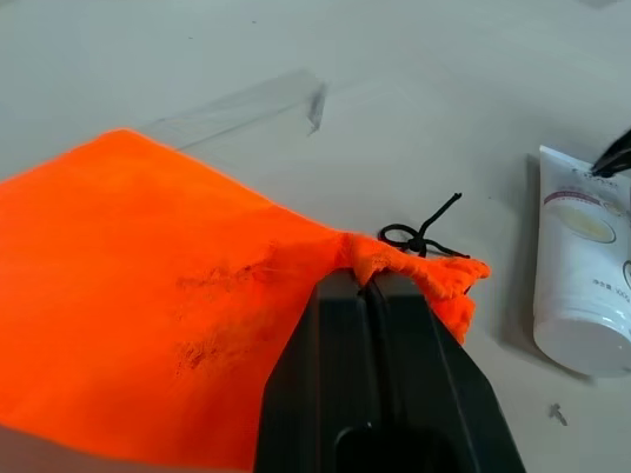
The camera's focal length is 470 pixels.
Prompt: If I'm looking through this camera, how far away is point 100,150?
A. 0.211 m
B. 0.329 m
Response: A. 0.211 m

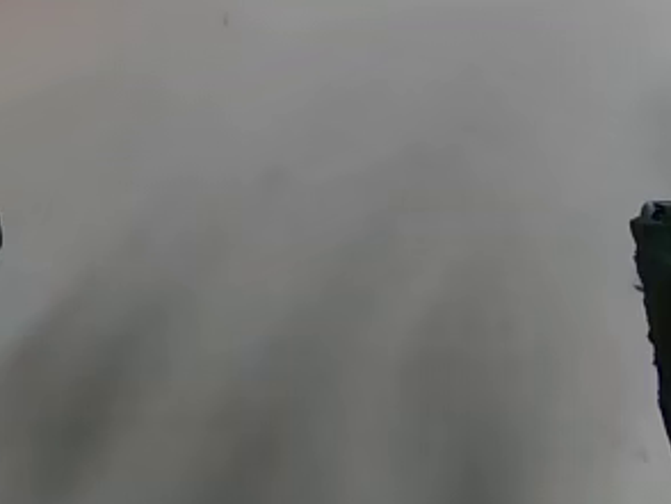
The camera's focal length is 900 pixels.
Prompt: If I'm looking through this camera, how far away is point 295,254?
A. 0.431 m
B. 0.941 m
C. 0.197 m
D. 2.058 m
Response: C. 0.197 m

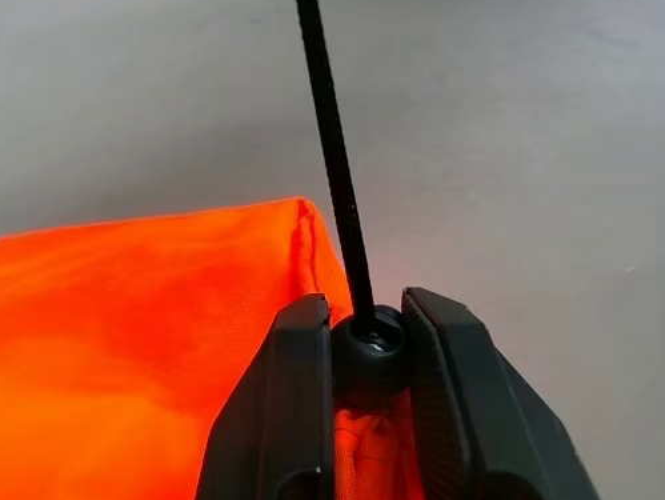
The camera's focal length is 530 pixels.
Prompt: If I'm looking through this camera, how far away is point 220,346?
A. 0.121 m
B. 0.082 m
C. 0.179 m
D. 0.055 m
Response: A. 0.121 m

